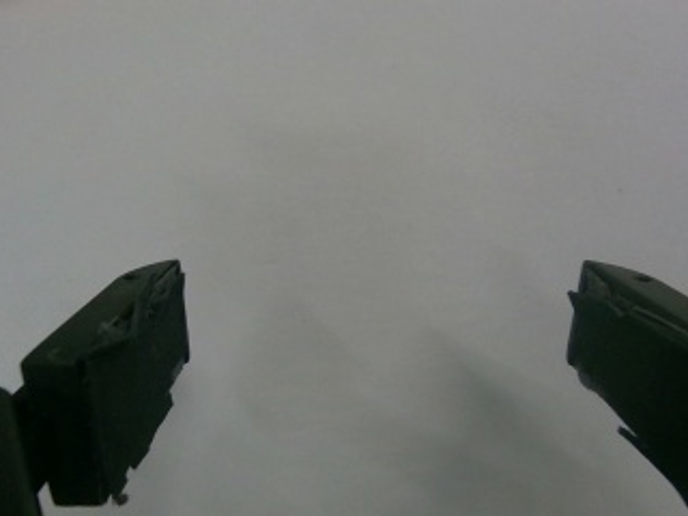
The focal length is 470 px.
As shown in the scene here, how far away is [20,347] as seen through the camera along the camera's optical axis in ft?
0.390

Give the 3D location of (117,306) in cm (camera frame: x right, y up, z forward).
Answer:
(-3.5, -0.8, 7.2)

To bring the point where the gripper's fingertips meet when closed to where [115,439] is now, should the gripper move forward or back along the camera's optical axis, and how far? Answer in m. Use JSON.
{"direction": "back", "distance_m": 0.047}

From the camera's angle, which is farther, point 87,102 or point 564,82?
point 564,82

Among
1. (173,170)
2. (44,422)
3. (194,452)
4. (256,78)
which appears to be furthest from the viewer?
(256,78)

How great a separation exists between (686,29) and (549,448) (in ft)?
0.647

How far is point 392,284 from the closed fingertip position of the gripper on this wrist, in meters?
0.024

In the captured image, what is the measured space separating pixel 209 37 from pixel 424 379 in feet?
0.486

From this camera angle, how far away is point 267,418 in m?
0.117

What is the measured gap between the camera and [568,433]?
0.397ft

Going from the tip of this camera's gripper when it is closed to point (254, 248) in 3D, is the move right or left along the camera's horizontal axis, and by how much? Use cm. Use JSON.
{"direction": "left", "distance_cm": 3.3}

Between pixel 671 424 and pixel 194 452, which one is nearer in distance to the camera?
pixel 671 424

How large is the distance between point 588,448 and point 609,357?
0.052 metres

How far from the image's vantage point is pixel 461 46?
0.612 feet

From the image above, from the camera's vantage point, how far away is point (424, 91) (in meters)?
0.173

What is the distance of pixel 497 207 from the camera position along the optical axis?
0.151 meters

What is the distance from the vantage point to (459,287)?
0.137 meters

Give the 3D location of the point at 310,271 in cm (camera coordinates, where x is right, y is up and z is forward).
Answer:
(-1.0, -0.4, 13.6)

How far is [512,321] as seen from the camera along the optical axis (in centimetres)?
13.3

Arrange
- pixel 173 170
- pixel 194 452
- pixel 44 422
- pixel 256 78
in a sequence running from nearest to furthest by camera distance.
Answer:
pixel 44 422
pixel 194 452
pixel 173 170
pixel 256 78

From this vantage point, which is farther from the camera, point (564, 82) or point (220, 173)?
point (564, 82)

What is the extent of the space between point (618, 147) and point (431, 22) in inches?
3.47

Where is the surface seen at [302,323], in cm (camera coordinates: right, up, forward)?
(-1.2, -1.8, 12.8)

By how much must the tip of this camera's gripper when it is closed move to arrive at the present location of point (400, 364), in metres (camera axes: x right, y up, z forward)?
(0.008, -0.022, 0.013)

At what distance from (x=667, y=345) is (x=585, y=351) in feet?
0.064

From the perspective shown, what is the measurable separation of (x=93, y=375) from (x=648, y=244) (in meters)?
0.159

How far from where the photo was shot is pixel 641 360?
7.4 cm
